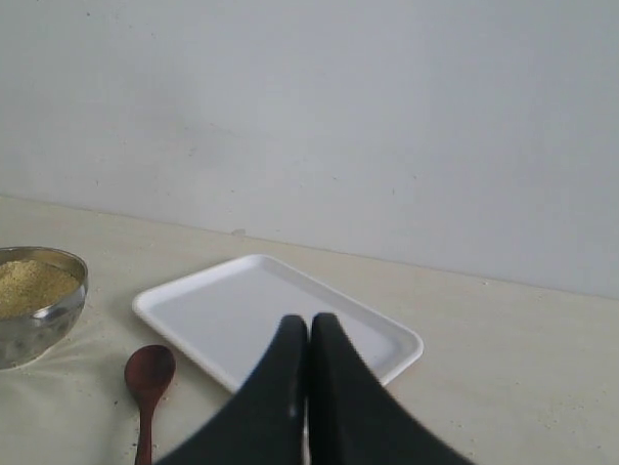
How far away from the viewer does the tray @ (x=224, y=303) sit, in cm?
56 centimetres

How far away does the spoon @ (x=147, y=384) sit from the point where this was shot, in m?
0.42 metres

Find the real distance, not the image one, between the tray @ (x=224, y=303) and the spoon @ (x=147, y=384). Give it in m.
0.15 metres

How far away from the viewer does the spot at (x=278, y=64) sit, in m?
0.62 metres

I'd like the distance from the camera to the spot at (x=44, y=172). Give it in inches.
30 inches

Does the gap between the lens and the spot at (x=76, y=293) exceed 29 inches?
no

